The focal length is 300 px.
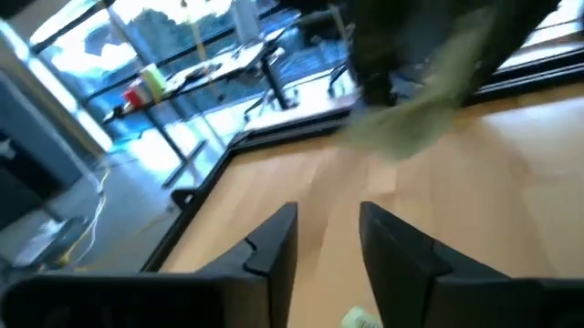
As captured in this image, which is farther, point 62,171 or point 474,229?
point 62,171

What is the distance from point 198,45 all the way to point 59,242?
2502 mm

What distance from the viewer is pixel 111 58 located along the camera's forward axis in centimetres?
369.2

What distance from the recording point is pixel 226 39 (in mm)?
3359

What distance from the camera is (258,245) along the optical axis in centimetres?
7.1

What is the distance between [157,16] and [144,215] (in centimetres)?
223.9

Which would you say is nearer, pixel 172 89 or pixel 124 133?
pixel 172 89

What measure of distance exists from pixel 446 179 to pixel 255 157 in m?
0.417

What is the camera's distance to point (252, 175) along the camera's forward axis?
24.79 inches

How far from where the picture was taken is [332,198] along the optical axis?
1.532ft

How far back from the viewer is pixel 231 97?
3576 millimetres

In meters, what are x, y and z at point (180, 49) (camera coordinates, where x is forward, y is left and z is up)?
(3.498, 1.359, 1.403)

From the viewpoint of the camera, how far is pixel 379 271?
0.085m

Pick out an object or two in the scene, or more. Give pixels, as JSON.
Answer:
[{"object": "pale green packet", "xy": [411, 123]}]

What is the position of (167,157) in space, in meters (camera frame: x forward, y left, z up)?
(3.736, 1.609, 0.128)

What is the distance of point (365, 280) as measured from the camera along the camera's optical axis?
333 millimetres

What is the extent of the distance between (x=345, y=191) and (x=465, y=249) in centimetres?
19.1
